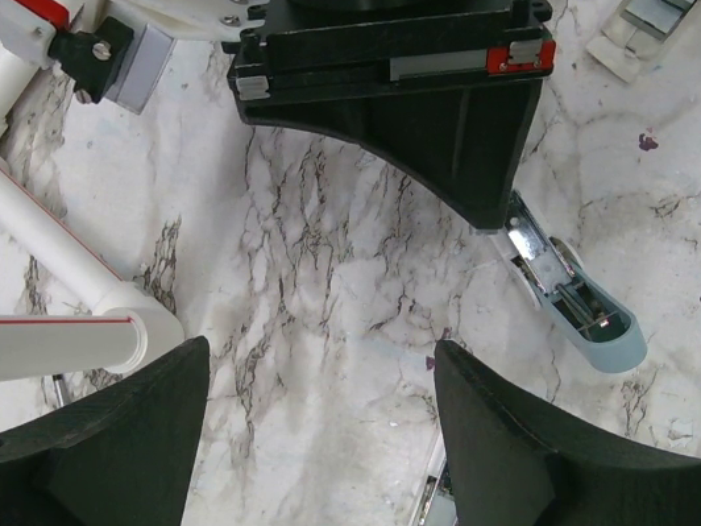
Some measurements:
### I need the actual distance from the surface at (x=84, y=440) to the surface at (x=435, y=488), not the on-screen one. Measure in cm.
About 21.2 cm, straight-line.

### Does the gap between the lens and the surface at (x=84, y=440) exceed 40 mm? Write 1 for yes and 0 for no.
1

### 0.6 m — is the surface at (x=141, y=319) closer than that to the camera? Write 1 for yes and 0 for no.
1

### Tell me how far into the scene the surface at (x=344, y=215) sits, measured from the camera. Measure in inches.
I'd estimate 11.3 in.

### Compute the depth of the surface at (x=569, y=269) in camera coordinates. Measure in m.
The depth is 0.238 m.

